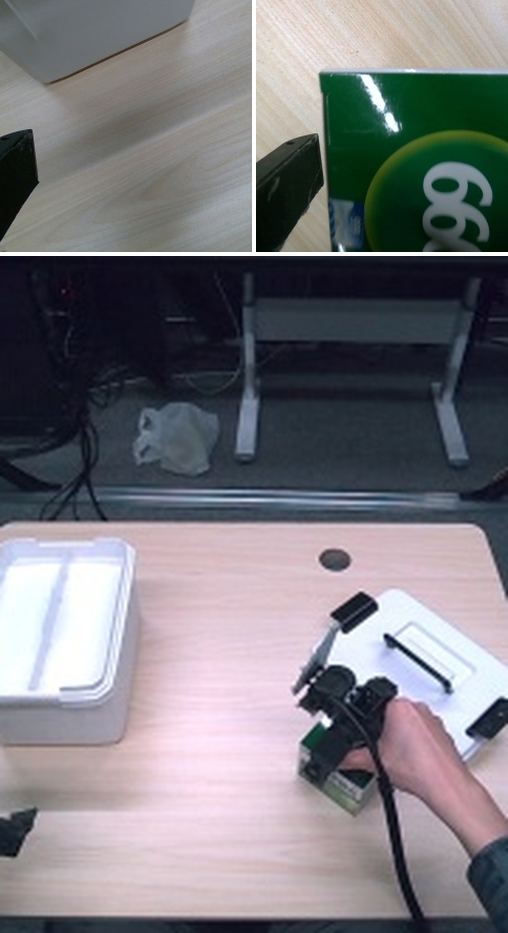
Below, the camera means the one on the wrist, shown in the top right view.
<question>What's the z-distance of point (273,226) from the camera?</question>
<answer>about 7 centimetres</answer>
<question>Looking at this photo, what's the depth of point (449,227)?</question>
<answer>about 7 centimetres</answer>
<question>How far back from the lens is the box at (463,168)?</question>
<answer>about 6 centimetres</answer>
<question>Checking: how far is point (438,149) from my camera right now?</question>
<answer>about 6 centimetres</answer>
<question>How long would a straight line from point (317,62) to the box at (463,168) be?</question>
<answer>about 11 centimetres</answer>
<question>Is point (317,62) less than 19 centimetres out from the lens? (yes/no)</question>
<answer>yes</answer>
